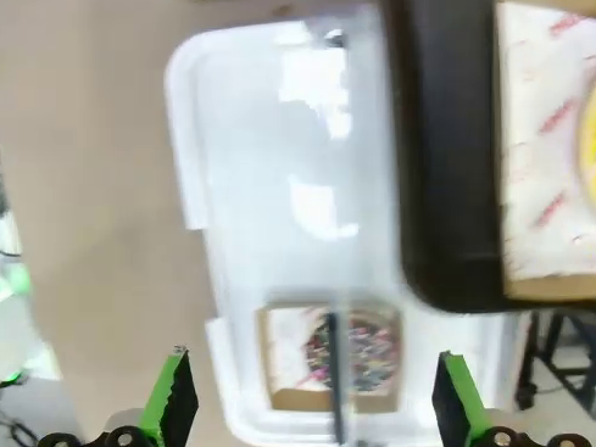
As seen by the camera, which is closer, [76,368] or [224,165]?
[224,165]

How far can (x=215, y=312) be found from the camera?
0.467 m

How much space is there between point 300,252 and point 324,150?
10.2cm

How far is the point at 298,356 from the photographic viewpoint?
463 mm

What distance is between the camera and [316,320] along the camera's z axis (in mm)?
431

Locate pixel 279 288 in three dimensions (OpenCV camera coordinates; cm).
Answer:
(-1.8, 6.5, 44.2)

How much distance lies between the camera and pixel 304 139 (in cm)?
39.5

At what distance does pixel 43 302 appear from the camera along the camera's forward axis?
1.633 ft

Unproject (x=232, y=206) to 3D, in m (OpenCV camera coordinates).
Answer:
(-0.063, -0.017, 0.421)

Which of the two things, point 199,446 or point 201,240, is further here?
point 199,446

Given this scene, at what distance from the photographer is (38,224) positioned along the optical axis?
0.464 metres

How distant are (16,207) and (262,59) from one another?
13.59 inches

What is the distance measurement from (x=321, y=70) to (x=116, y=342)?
393 mm

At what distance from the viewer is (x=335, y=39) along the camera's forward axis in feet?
1.181

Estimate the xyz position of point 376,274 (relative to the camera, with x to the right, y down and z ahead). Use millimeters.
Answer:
(77, 50, 428)

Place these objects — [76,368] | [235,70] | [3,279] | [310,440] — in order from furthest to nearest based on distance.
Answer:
1. [3,279]
2. [76,368]
3. [310,440]
4. [235,70]

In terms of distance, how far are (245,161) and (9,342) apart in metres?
0.535

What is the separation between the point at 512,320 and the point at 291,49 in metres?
0.338

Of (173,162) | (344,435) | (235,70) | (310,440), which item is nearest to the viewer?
(344,435)

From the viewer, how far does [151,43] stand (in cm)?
38.9

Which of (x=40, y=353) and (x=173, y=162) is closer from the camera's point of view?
(x=173, y=162)

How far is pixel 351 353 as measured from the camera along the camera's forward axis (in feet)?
1.355

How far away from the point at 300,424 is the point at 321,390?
0.182 feet
